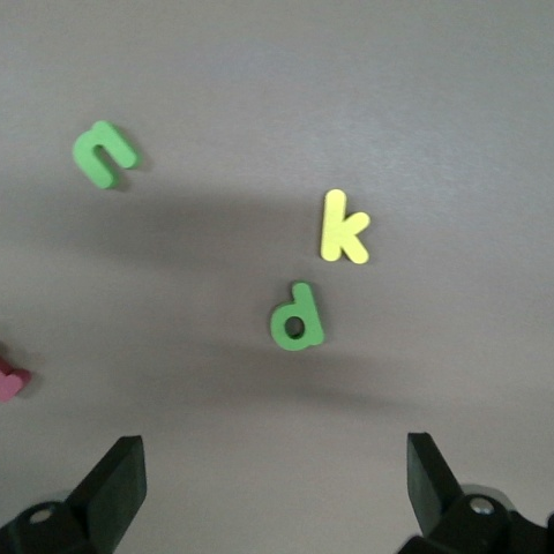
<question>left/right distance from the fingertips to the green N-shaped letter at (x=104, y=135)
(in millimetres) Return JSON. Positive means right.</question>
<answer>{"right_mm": -78}</answer>
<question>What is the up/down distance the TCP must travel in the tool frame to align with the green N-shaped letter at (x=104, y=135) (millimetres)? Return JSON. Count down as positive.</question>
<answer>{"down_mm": -119}</answer>
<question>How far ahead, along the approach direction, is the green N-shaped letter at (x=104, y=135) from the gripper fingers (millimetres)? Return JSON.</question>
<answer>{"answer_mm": 48}</answer>
